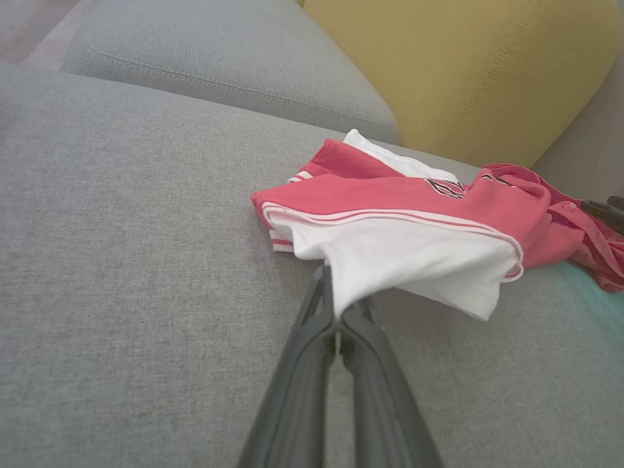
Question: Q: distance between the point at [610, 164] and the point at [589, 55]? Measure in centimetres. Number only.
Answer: 22.2

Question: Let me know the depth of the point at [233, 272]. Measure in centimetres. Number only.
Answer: 17.2

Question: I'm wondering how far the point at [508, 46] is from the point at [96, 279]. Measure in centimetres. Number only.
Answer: 63.9

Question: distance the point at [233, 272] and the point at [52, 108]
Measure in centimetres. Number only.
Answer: 18.9

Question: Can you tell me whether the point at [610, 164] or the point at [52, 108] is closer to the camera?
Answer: point at [52, 108]

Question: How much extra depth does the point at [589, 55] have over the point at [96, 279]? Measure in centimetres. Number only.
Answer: 37.2

